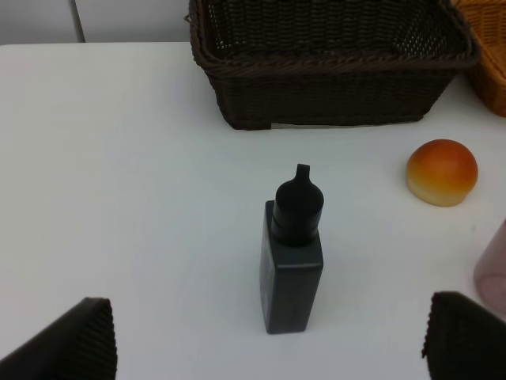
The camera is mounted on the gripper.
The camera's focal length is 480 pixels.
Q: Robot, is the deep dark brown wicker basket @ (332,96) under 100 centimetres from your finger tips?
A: yes
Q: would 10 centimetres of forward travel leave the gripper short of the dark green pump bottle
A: yes
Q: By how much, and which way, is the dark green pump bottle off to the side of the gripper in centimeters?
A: right: 2.0 centimetres
